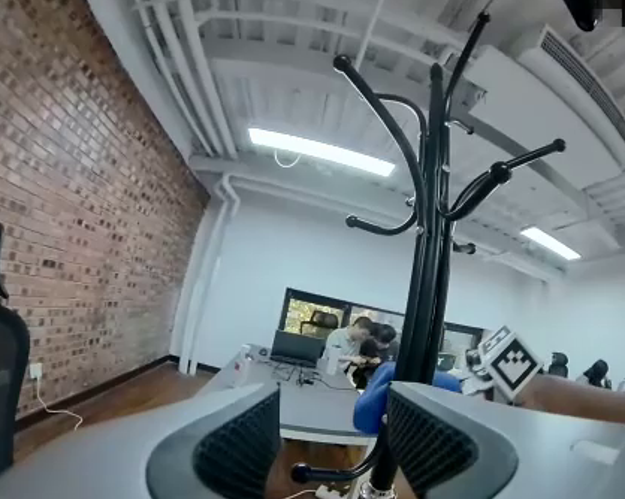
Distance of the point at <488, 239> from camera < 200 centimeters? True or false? False.
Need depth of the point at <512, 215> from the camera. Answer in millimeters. 2525
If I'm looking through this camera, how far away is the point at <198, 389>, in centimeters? 206.3
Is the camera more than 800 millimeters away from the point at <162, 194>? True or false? True.
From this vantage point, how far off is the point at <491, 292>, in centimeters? 311.8
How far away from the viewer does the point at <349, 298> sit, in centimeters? 300.5
